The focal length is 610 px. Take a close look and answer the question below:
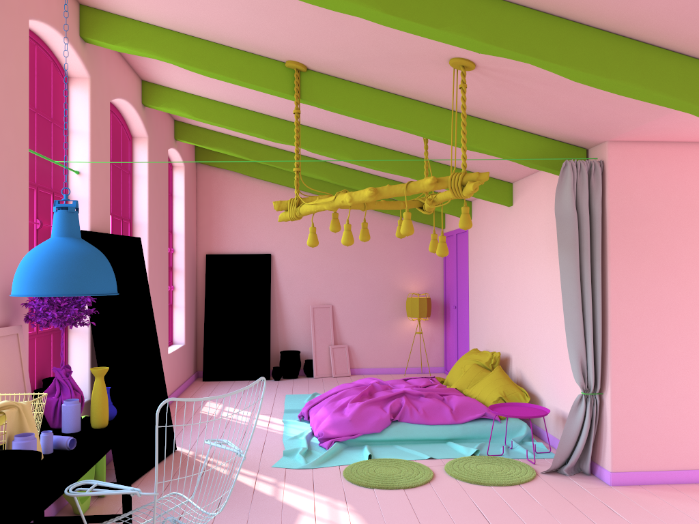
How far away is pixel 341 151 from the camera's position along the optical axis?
7.34 meters

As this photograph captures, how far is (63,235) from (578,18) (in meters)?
3.03

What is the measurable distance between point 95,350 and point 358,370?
6.41 metres

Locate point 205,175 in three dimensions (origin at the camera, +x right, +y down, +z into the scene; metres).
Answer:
(-2.58, -1.67, 10.85)

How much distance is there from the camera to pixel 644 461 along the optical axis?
5158 millimetres

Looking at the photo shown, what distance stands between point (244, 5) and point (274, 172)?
21.3 ft

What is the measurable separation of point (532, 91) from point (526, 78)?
0.23 m

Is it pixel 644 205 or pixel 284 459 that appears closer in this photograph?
pixel 644 205

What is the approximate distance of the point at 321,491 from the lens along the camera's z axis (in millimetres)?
5029

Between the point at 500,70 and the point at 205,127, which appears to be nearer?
the point at 500,70

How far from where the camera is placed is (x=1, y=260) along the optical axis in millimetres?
3802

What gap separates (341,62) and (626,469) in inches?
164

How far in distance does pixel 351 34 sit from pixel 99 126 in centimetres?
272

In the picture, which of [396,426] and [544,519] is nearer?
[544,519]

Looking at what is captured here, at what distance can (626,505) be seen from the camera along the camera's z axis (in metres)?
4.69

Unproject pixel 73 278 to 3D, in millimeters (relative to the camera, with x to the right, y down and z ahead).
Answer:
(-1383, 45, 3033)

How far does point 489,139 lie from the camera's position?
5.43 meters

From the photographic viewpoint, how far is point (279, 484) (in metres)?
5.21

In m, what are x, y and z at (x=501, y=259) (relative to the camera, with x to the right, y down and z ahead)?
(1.99, -0.12, 7.93)

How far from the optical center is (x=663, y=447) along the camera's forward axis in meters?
5.17

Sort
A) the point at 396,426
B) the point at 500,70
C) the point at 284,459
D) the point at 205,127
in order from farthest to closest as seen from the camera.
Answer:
the point at 205,127, the point at 396,426, the point at 284,459, the point at 500,70

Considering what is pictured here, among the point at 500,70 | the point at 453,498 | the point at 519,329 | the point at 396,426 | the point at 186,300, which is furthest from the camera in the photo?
the point at 186,300

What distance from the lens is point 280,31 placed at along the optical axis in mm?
4640
